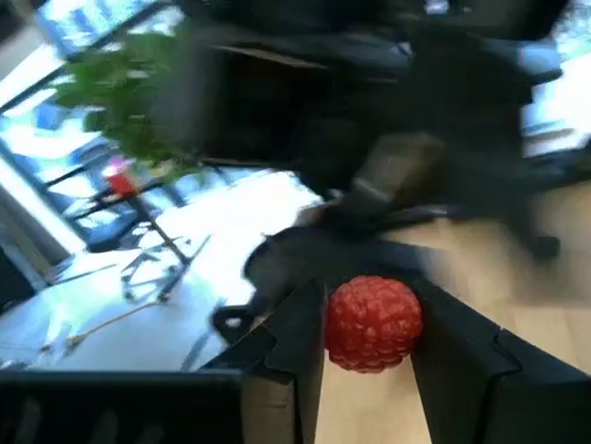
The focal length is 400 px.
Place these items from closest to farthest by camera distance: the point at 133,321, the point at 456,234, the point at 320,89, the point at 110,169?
the point at 320,89 < the point at 456,234 < the point at 110,169 < the point at 133,321

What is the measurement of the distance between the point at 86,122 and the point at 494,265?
0.509m

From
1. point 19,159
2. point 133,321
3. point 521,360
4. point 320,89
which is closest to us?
point 521,360

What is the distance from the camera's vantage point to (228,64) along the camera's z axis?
0.449 ft

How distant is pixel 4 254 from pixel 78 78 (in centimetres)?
444.9

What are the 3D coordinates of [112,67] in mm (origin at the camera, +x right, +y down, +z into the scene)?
(-192, -163, 439)

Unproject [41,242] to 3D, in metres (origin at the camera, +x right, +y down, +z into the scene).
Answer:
(-2.785, 0.226, 4.635)

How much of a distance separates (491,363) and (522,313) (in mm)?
426

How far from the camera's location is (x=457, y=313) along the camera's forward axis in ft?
0.255

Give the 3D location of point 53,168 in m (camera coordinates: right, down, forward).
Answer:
(-2.514, -0.559, 4.395)

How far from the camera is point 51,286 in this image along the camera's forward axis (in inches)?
177.12

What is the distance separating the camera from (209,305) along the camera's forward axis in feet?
8.656

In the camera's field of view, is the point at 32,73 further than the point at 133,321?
Yes

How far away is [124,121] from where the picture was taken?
0.441m

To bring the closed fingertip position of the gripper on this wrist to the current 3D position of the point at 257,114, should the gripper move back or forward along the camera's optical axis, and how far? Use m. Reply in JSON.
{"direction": "forward", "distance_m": 0.045}

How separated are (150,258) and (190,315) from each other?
1.063m

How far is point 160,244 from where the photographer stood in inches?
143.85

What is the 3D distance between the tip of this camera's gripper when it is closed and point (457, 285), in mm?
438

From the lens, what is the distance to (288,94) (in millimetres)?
153

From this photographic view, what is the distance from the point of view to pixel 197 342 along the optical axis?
7.752 ft

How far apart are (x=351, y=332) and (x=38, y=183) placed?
5.234 metres

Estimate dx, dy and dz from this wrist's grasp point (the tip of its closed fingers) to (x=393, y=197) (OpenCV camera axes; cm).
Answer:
(1.9, -3.0, 4.8)

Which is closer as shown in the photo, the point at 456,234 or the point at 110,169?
the point at 456,234

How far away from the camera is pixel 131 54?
1.443 feet

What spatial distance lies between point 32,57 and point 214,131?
440.7cm

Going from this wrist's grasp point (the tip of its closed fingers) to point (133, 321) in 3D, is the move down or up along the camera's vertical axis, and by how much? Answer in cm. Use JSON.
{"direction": "down", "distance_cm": 70.4}

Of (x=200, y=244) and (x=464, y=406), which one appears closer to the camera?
(x=464, y=406)
